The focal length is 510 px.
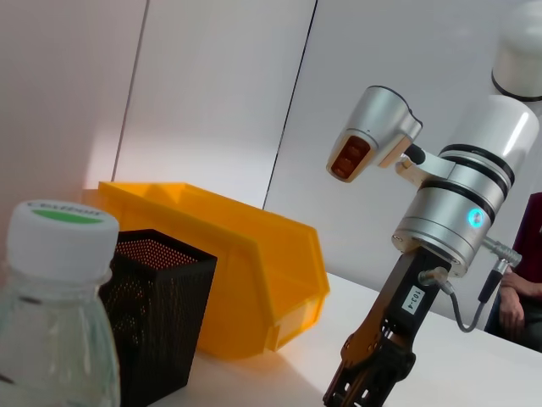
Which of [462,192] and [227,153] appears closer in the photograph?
[462,192]

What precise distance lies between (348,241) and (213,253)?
1.477 ft

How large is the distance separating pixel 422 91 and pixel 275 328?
52.3 centimetres

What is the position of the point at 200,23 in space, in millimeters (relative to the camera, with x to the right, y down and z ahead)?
(-75, -211, 601)

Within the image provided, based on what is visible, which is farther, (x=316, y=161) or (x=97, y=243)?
(x=316, y=161)

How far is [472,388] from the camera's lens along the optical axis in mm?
552

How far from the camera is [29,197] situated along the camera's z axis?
0.46 metres

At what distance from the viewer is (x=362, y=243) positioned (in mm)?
855

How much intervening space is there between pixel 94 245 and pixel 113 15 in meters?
0.39

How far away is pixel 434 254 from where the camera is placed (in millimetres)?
392

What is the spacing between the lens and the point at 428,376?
555 millimetres

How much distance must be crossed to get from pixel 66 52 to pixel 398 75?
21.19 inches

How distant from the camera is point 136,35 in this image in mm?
517

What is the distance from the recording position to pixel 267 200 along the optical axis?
0.92 m

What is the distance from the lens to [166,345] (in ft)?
1.22

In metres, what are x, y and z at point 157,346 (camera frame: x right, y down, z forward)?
(-0.075, 0.098, 0.362)

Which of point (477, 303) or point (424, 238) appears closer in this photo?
point (424, 238)

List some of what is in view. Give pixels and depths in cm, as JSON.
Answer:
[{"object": "pen holder", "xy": [157, 315], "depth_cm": 35.0}]
